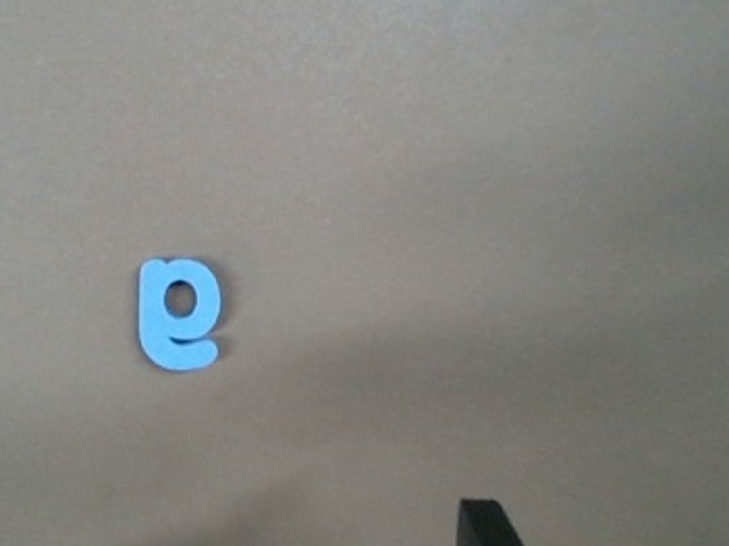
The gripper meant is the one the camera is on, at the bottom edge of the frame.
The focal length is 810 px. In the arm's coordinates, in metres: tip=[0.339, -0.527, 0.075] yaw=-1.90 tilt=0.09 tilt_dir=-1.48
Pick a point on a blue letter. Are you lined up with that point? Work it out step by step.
Blue letter: pixel (175, 343)
Going straight down, the gripper lands at: (216, 423)
Error right in the picture ≈ -0.011 m
Error up in the picture ≈ 0.026 m
Picture right, in the arm's axes = (cos(yaw), sin(yaw)) = (cos(-1.90), sin(-1.90)) = (-0.323, -0.946)
Picture up, in the arm's axes = (-sin(yaw), cos(yaw)) = (0.946, -0.323)
Move = error right · picture right + error up · picture up = -0.011 · (-0.323, -0.946) + 0.026 · (0.946, -0.323) = (0.028, 0.002) m
Target = tip + move = (0.339, -0.527) + (0.028, 0.002) = (0.367, -0.525) m
Length of the move = √(0.028² + 0.002²) = 0.028 m
Lined up (within 0.02 m)? 0.028 ≥ 0.02, so no
